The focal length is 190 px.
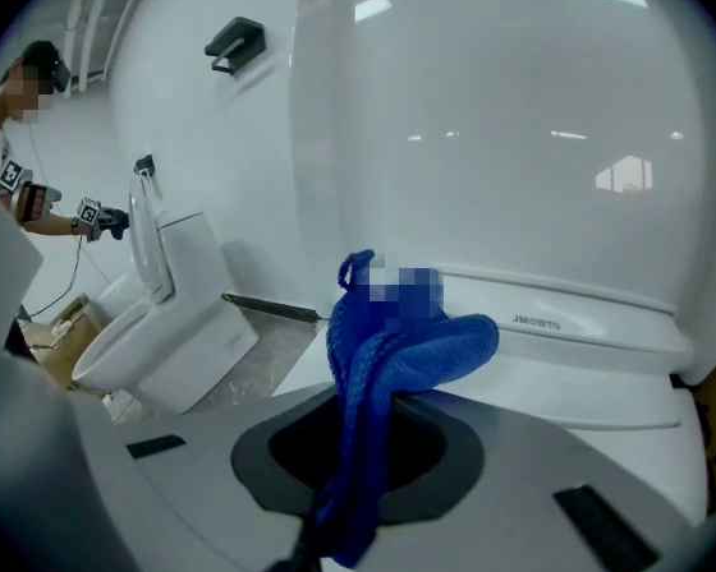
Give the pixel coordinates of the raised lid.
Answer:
[148,239]

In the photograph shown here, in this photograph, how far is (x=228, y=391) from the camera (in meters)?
0.63

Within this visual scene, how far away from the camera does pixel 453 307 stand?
0.13 metres

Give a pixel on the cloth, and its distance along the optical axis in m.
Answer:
[388,365], 0.086 m

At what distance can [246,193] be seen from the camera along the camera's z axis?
63.7cm

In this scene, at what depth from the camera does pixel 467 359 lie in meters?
0.09

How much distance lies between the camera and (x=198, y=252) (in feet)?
1.89

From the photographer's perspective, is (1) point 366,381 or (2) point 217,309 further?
(2) point 217,309

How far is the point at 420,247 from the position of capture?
16.1 cm

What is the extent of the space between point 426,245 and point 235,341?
89.6 cm

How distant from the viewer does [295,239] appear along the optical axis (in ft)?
2.16

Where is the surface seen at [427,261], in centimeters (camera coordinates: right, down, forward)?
(6.1, -2.2, 16.2)

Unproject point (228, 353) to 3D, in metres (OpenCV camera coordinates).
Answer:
(-0.564, 0.293, 0.723)

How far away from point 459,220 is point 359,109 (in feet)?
0.42

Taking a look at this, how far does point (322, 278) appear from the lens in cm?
17.7

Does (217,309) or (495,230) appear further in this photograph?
(217,309)

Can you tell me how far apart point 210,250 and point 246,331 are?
390 millimetres

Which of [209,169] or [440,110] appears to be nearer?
[440,110]

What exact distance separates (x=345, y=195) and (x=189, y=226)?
2.256 ft
